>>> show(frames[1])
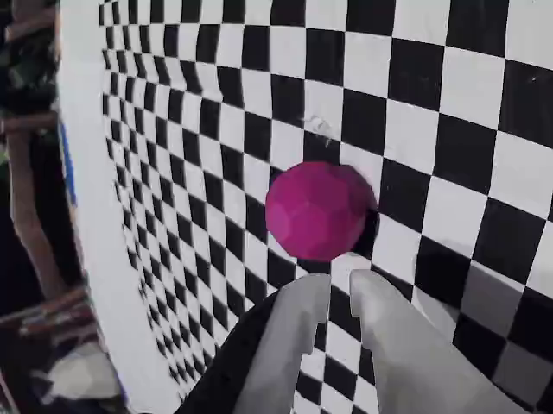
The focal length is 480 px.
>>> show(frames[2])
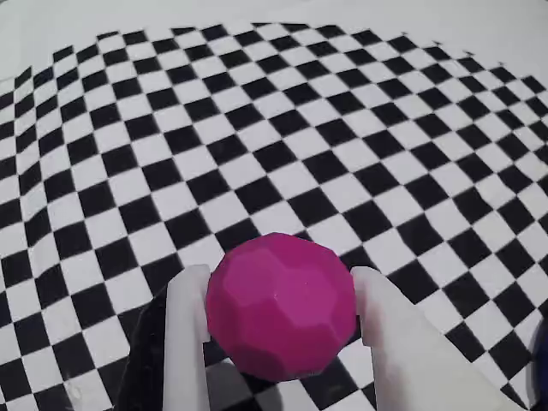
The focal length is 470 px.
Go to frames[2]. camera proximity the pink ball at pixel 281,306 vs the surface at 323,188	pink ball at pixel 281,306
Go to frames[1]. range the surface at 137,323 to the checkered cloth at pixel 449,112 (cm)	43
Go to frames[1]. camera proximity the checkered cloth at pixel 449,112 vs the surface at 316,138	checkered cloth at pixel 449,112
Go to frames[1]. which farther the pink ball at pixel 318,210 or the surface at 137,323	surface at 137,323
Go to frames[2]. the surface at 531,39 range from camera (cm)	37
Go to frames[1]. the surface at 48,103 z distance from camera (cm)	87
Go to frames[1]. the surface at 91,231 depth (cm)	53
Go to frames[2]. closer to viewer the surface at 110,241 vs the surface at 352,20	surface at 110,241
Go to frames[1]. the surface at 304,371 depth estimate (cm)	23
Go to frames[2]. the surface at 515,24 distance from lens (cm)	39
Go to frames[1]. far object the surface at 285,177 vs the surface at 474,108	surface at 285,177
